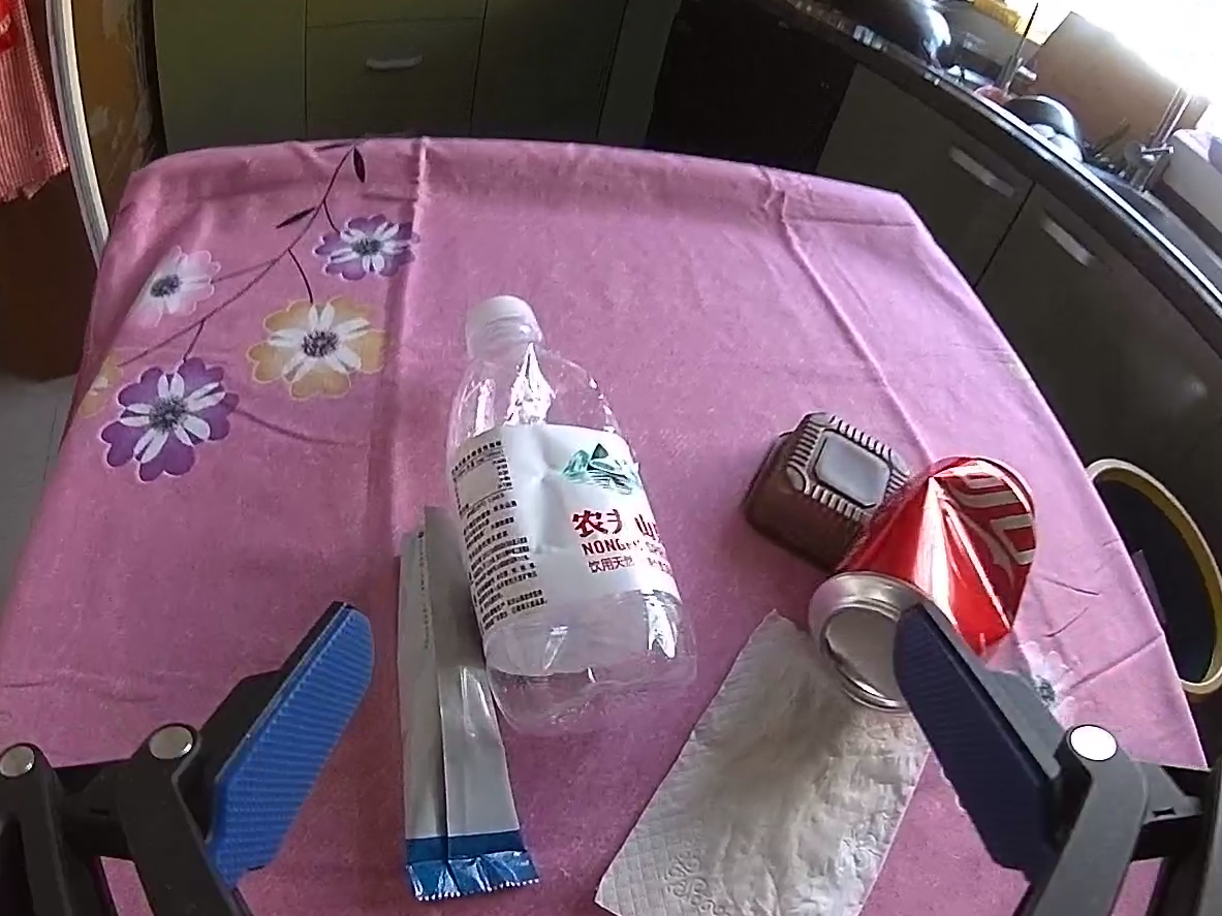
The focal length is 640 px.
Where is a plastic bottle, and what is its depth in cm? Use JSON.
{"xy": [570, 570], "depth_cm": 16.7}
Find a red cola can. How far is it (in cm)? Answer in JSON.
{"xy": [954, 538], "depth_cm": 21.4}
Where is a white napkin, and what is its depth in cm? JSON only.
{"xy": [759, 845], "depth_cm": 17.9}
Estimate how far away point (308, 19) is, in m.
1.15
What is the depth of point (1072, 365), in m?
0.72
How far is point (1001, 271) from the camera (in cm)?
78.9
